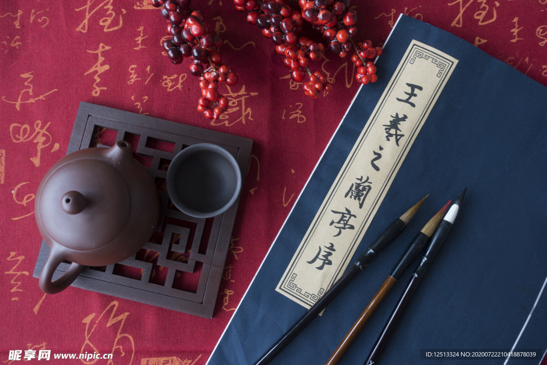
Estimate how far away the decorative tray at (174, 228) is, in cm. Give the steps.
Edge pixels: (167, 120), (126, 299)
Actual span ≈ 14.2 cm
Span in pixels = √((167 - 126)² + (299 - 120)²) = 184 px
Focal length ≈ 470 px
Distance = focal length × actual span / span in pixels = 470 × 14.2 / 184 = 36.3 cm
